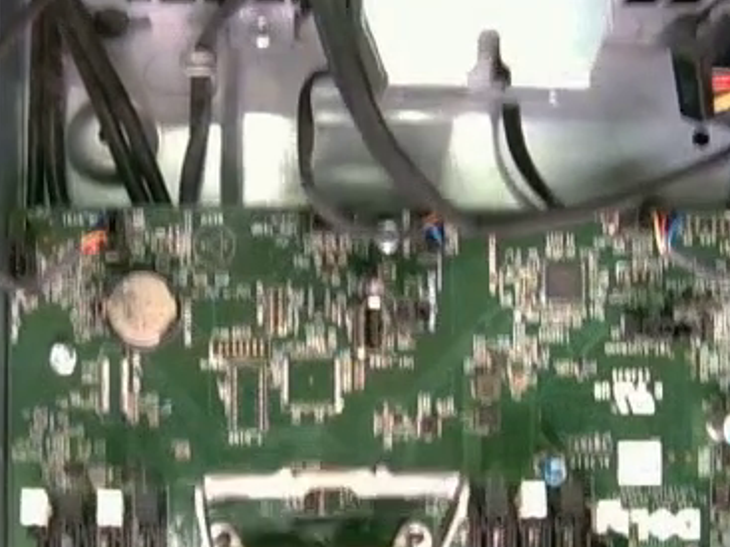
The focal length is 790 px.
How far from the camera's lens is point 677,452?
0.780ft

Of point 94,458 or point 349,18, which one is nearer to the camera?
point 349,18

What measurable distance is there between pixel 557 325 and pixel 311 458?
82 mm

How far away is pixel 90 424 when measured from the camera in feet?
0.716

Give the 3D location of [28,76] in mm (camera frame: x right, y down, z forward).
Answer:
(-103, -61, 237)

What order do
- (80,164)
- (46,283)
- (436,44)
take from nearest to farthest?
(436,44), (46,283), (80,164)

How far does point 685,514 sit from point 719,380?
0.040 meters

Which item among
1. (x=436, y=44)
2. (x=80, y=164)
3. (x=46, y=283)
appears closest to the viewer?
(x=436, y=44)

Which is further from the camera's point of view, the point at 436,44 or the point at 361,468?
the point at 361,468

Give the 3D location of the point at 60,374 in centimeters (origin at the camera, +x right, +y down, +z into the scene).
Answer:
(-8.8, 2.9, 21.9)

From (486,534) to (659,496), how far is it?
53mm

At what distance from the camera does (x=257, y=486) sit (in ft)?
0.728

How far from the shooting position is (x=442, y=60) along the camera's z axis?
15.5cm

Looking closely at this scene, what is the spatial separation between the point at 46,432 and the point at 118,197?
2.95 inches

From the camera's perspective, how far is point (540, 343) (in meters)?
0.236

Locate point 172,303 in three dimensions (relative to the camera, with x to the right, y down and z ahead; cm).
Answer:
(-5.4, 0.8, 21.8)

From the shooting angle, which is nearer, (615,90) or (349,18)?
(349,18)

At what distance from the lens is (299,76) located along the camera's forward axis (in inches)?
9.80

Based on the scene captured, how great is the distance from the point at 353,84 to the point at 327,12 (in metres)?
0.015

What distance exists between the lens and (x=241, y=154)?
246 millimetres

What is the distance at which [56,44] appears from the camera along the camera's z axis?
0.237 meters

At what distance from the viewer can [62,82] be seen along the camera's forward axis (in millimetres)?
240

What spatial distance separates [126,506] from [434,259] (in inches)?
4.41
